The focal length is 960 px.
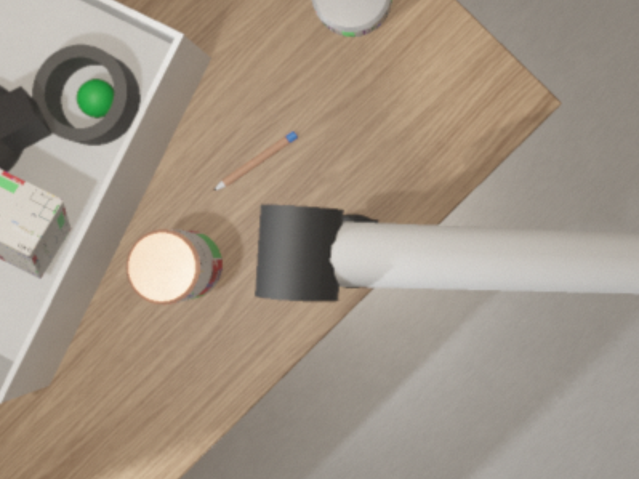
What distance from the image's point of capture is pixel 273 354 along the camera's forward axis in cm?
104.4

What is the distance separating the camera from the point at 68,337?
105.3 cm

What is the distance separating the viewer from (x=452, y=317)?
165.1cm

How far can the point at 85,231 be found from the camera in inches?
37.22

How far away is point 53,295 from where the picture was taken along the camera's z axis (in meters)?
0.949

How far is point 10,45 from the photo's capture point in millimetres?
1079

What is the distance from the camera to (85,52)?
101.8 cm

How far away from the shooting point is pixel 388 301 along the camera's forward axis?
1.664m
